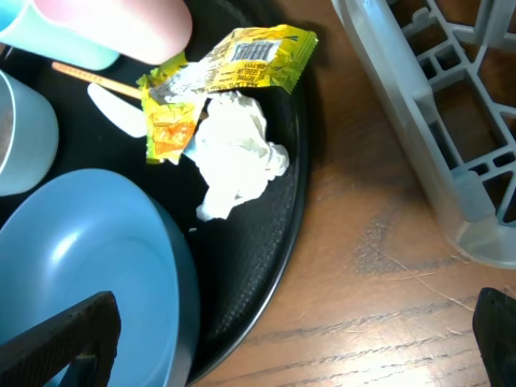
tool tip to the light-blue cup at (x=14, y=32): 267 millimeters
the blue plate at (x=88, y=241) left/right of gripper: left
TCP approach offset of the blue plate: 164 millimeters
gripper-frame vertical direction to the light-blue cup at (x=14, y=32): up
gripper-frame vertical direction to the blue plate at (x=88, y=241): down
